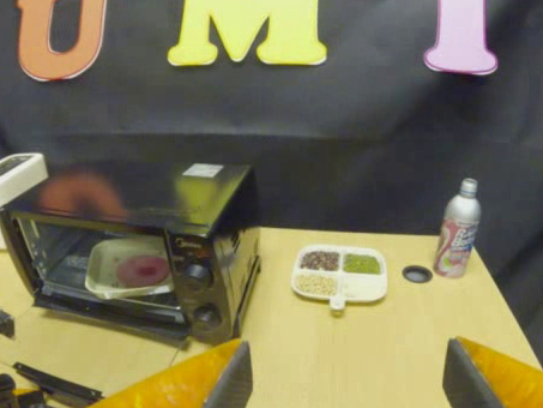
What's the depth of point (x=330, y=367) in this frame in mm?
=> 438
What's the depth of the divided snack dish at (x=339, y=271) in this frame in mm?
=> 619
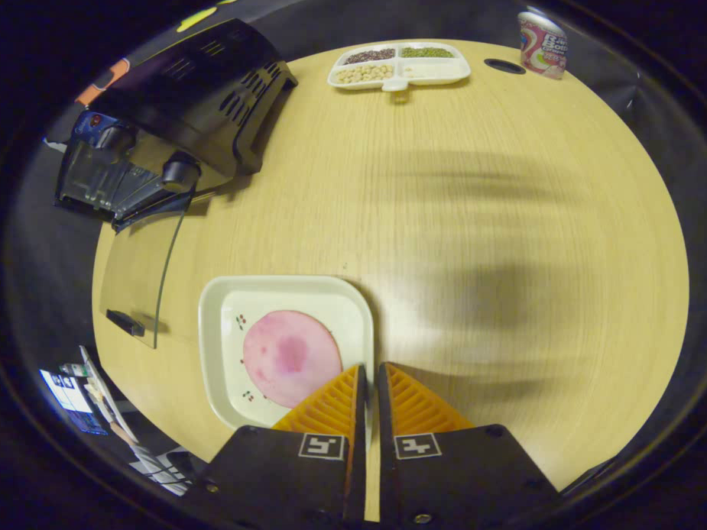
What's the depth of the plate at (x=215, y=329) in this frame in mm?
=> 175
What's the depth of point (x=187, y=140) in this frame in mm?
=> 119
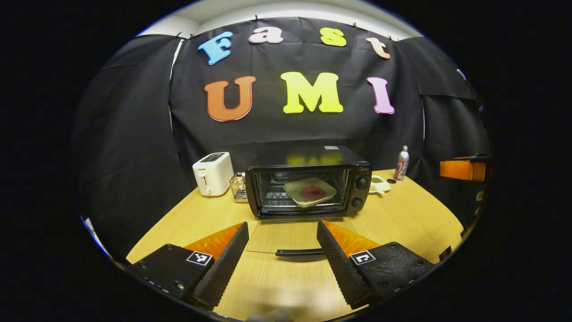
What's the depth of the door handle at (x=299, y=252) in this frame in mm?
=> 246
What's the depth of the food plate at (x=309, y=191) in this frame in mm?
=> 422
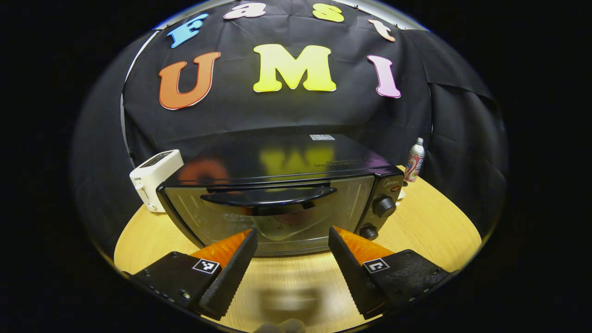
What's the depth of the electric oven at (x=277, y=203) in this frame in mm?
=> 121
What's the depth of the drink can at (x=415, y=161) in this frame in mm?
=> 379
